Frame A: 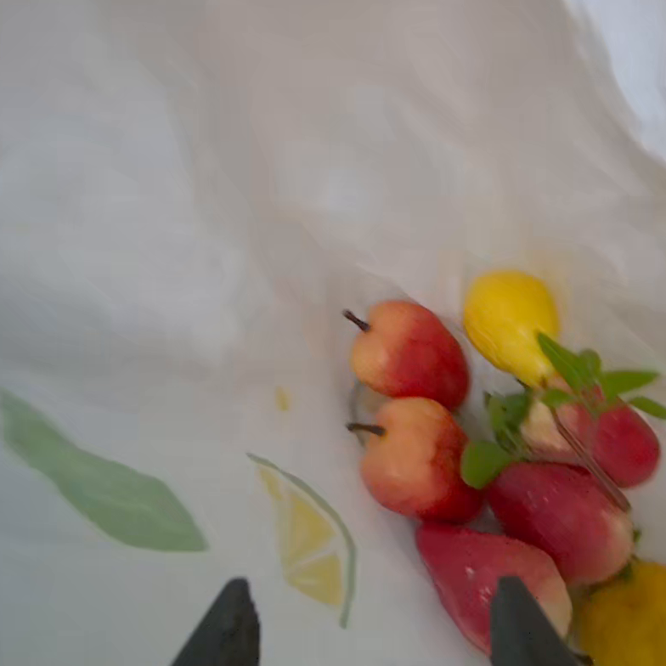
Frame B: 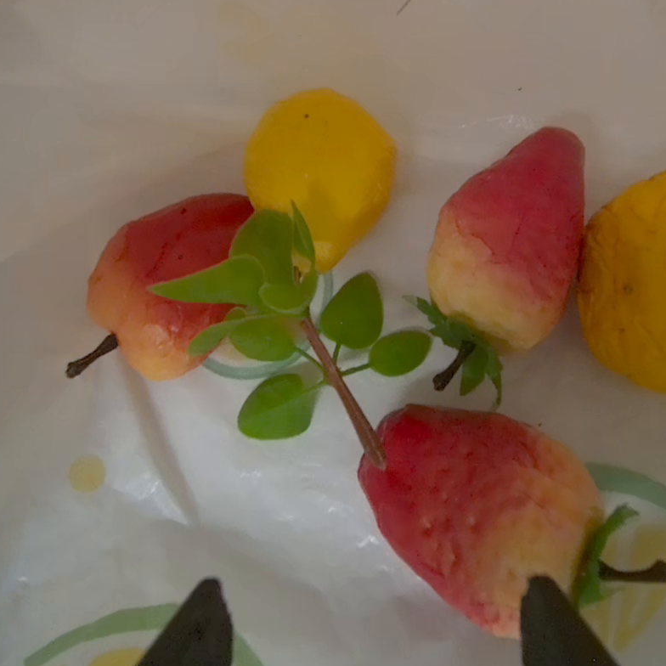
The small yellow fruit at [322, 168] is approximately 58 mm in width.
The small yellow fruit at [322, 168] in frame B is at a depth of 207 mm.
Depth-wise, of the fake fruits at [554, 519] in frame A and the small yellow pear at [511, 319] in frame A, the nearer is the fake fruits.
